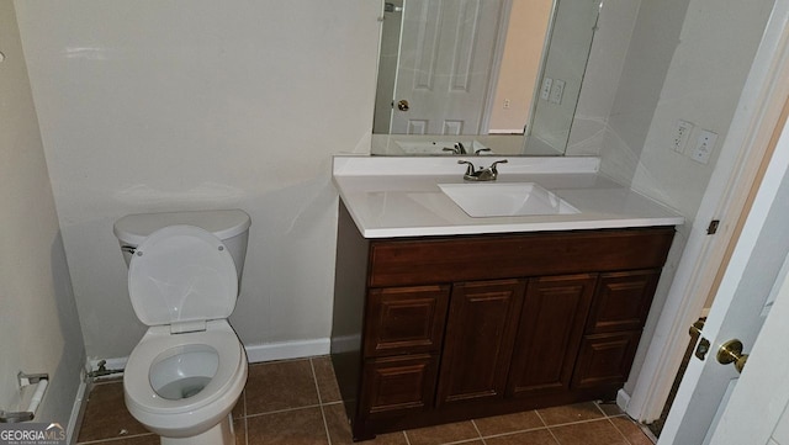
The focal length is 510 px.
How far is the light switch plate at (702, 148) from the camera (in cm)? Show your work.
Opposite edges: (710, 131), (698, 162)
Real size ≈ 12.1 cm
Size in pixels = √((710 − 698)² + (162 − 131)²) = 33 px
Depth = focal length × real size / size in pixels = 510 × 12.1 / 33 = 187.0 cm
